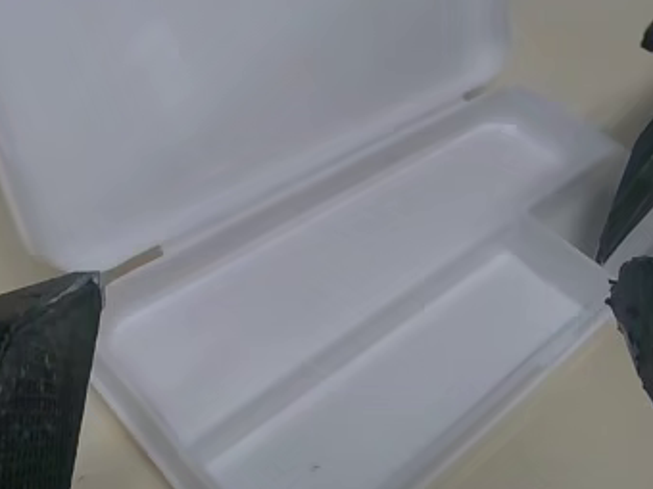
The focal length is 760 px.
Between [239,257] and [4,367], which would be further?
[239,257]

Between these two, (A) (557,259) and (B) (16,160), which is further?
(A) (557,259)

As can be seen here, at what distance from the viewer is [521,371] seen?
209 mm

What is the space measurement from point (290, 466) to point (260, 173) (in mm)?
86

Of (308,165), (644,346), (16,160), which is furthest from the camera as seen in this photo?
(308,165)

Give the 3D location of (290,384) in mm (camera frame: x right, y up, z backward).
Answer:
(-9, -36, -198)

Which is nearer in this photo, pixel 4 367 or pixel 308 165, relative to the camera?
pixel 4 367

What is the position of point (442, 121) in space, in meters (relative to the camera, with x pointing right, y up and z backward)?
(0.042, 0.045, -0.275)

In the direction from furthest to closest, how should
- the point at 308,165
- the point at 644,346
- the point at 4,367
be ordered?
the point at 308,165
the point at 644,346
the point at 4,367

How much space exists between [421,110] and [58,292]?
193mm

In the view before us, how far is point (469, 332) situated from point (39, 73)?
0.14m

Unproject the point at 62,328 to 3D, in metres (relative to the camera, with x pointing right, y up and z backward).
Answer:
(-0.031, -0.010, -0.088)

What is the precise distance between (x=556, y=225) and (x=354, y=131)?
0.08m

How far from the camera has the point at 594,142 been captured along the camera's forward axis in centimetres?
28.8

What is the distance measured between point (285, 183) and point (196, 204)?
3.1 cm

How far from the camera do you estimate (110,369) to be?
0.629 ft

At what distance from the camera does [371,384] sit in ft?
0.67

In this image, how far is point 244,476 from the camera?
0.585 ft

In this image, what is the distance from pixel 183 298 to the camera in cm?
21.1

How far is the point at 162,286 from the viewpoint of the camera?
0.21 metres

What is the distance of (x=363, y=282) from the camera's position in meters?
0.23

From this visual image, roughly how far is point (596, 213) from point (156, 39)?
0.532 ft

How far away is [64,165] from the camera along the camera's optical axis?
183mm
